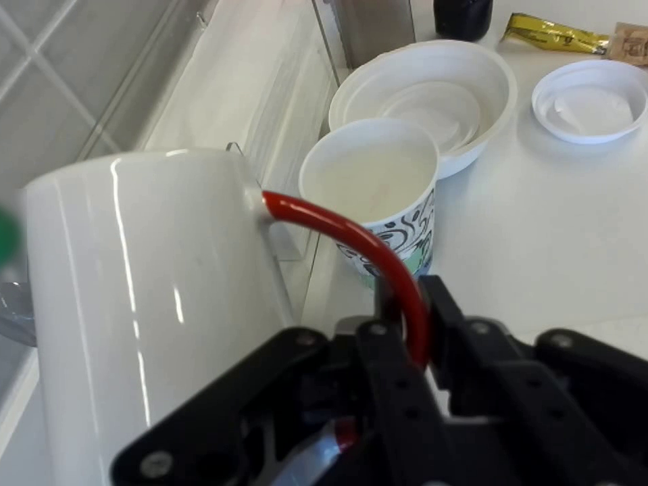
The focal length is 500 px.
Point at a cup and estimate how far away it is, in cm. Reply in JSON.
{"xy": [370, 166], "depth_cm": 34.4}
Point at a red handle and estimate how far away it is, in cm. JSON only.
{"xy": [292, 210], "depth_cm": 15.2}
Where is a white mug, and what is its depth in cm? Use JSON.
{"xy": [160, 299], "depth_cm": 13.5}
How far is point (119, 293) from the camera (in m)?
0.133
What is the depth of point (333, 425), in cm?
12.5
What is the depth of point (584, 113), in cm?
42.8
